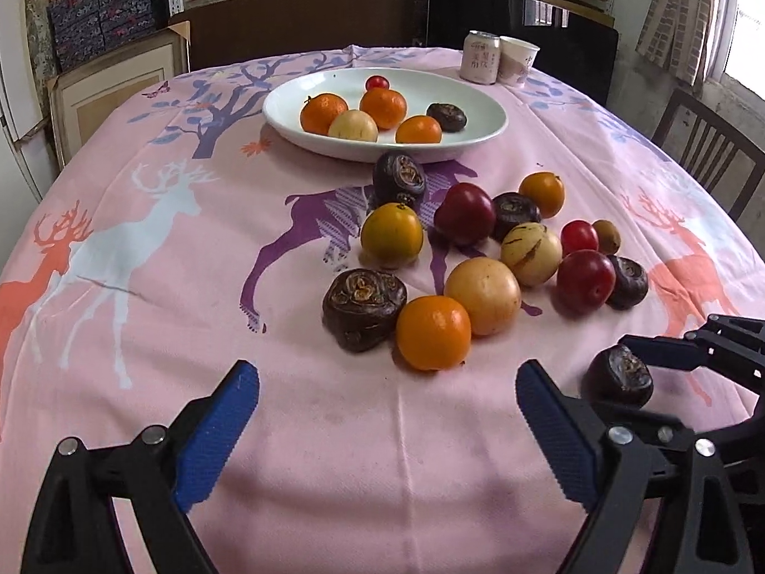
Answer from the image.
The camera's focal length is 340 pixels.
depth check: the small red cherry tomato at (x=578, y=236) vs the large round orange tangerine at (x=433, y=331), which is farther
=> the small red cherry tomato
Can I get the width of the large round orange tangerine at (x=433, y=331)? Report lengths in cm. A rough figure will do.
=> ~4 centimetres
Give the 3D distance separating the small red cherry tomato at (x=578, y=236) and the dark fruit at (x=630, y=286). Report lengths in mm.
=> ~53 millimetres
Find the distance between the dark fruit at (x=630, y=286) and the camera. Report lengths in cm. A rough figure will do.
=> ~19 centimetres
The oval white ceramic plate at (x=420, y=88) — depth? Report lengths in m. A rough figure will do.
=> ~0.41 metres
